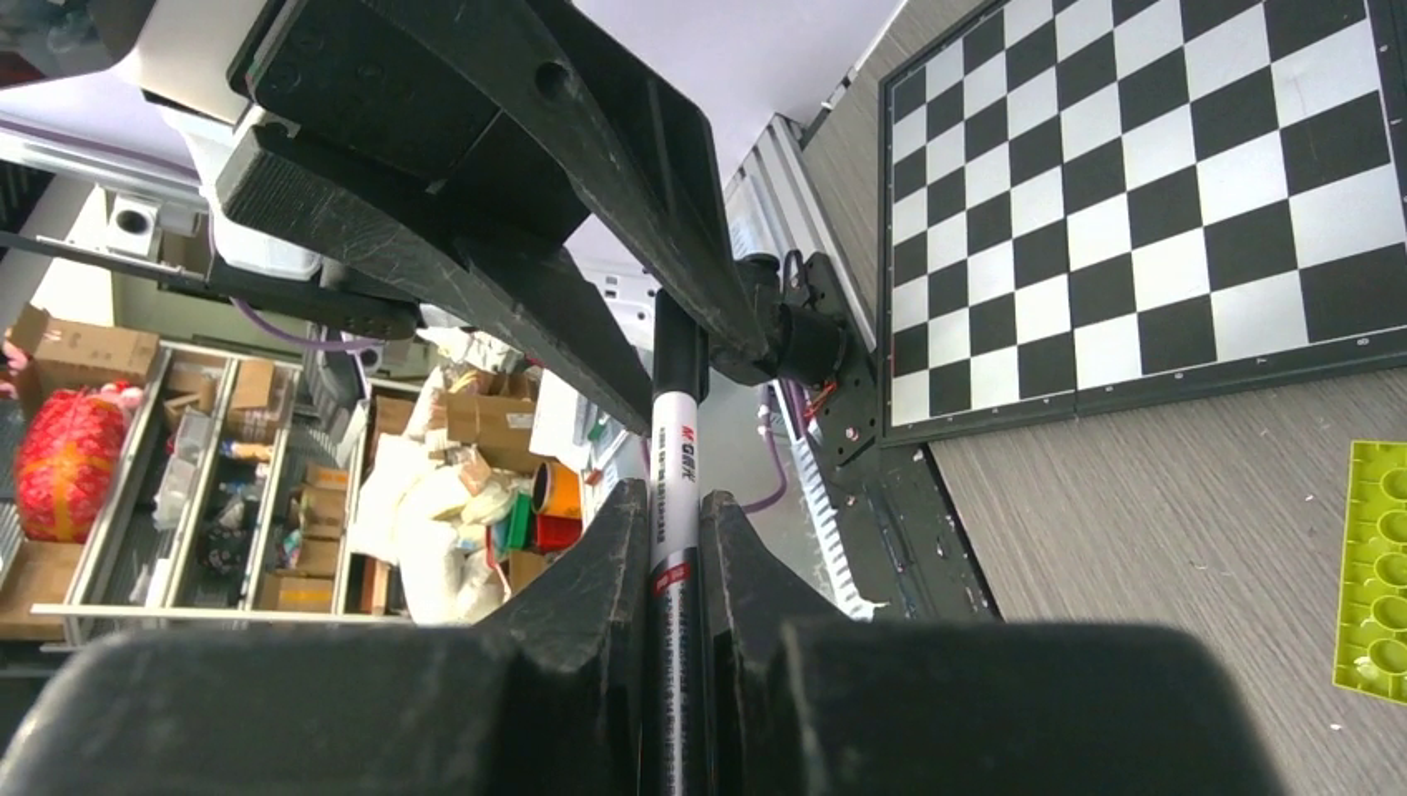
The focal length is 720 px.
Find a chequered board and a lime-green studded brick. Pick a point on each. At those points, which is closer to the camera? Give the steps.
Chequered board: at (1145, 252), depth ≈ 37.8 cm
Lime-green studded brick: at (1369, 650), depth ≈ 26.6 cm
Depths: 26.6 < 37.8
Answer: lime-green studded brick
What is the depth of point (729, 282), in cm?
18.5
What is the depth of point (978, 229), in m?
0.482
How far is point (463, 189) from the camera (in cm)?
19.4
